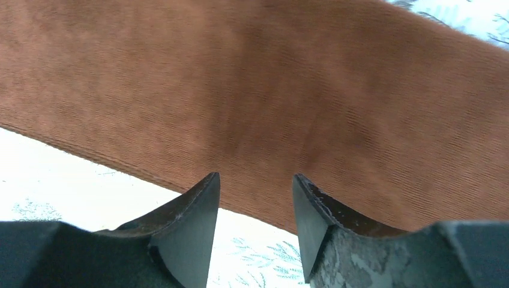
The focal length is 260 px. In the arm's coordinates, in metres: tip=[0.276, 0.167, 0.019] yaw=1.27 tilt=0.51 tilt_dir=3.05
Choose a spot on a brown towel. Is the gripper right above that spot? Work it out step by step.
Brown towel: pixel (260, 90)
Spot straight below the gripper: (259, 162)
Gap right in the picture ≈ 0.001 m
Gap up in the picture ≈ 0.046 m
Picture right, in the arm's axes = (cos(yaw), sin(yaw)) = (cos(1.27), sin(1.27)) = (0.296, 0.955)
Picture up, in the arm's axes = (-sin(yaw), cos(yaw)) = (-0.955, 0.296)
Move = gap right × picture right + gap up × picture up = 0.001 × (0.296, 0.955) + 0.046 × (-0.955, 0.296) = (-0.044, 0.015) m
Goal = tip + move = (0.276, 0.167) + (-0.044, 0.015) = (0.232, 0.182) m
Length of the move = √((-0.044)² + 0.015²) = 0.046 m
Lined up (within 0.02 m)? 0.046 ≥ 0.02, so no
